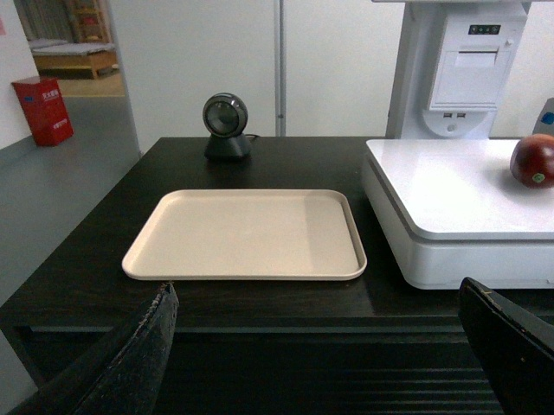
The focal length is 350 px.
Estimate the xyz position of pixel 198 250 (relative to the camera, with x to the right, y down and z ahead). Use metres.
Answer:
(-0.117, 0.047, 0.466)

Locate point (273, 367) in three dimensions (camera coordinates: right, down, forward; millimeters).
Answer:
(-15, 171, 388)

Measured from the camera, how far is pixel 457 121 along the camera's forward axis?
0.63 meters

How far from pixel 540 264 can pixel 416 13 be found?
0.44 metres

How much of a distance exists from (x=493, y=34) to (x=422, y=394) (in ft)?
1.76

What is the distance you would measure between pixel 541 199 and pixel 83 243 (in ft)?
1.93

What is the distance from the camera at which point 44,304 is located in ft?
1.26

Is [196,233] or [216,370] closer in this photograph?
[216,370]

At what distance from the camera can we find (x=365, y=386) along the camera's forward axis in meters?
0.41

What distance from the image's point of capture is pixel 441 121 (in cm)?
62.6

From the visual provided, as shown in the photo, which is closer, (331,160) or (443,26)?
(443,26)

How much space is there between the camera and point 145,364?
8.2cm

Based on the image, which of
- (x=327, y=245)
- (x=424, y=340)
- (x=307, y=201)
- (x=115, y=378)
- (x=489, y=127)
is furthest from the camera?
(x=489, y=127)

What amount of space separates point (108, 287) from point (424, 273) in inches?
14.07

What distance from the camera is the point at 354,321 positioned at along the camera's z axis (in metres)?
0.37

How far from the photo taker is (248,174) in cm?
67.6

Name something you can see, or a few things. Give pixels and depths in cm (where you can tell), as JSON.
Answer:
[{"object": "beige tray", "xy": [247, 233], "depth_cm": 49.7}, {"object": "tabletop", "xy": [95, 259], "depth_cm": 45.0}, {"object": "scale", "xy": [450, 186]}]

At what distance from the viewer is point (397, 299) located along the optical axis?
1.269 feet
